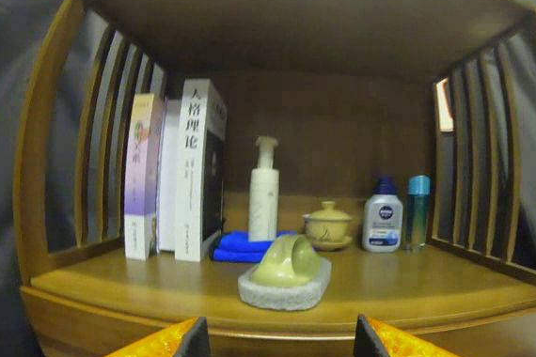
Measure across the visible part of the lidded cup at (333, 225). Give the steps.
Real size ≈ 7.4 cm
Endpoints: (303, 225), (351, 225)
Size in pixels = 351 − 303 = 48 px
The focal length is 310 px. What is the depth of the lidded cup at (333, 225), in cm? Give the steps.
Depth = focal length × real size ÷ size in pixels = 310 × 7.4 ÷ 48 = 47.8 cm
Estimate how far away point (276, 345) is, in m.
0.200
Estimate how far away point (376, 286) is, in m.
0.304
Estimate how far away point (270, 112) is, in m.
0.548
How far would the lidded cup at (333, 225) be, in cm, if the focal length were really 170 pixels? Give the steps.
Depth = focal length × real size ÷ size in pixels = 170 × 7.4 ÷ 48 = 26.2 cm
